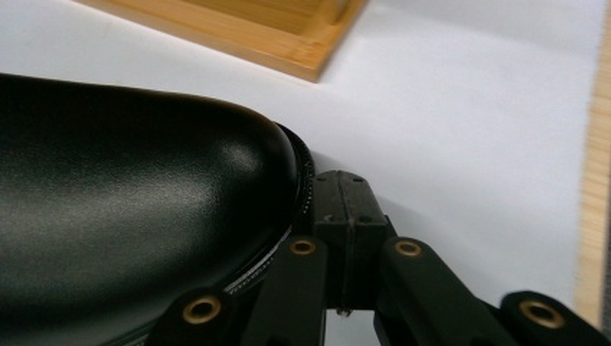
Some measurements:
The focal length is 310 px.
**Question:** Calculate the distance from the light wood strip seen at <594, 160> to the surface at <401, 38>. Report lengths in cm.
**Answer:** about 10.8 centimeters

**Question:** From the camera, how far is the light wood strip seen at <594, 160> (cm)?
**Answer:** about 13.6 centimeters

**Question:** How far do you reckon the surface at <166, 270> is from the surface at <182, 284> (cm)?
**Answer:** about 0.5 centimeters

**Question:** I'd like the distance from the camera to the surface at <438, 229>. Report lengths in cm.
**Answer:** about 12.7 centimeters

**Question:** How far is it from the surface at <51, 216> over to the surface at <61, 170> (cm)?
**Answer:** about 1.2 centimeters

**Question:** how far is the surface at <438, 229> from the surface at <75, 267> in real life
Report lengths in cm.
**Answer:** about 12.2 centimeters

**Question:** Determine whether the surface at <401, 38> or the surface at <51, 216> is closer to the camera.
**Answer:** the surface at <51, 216>

